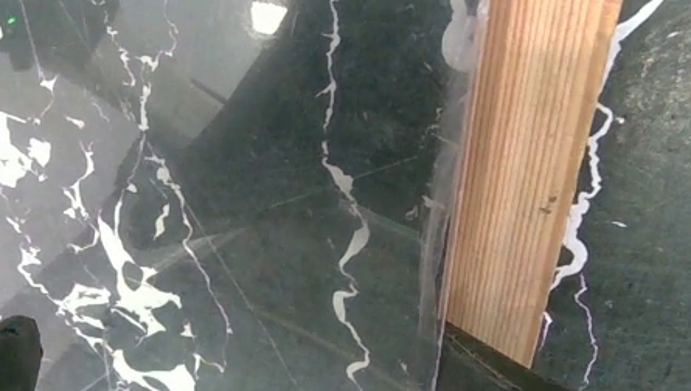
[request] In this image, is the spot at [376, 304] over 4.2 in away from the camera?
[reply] Yes
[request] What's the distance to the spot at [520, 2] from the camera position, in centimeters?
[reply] 12.2 cm
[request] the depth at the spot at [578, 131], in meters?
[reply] 0.128 m
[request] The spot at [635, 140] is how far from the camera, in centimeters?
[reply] 13.7 cm
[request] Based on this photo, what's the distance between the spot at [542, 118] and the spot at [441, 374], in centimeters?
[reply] 5.1 cm
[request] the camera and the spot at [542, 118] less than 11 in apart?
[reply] Yes
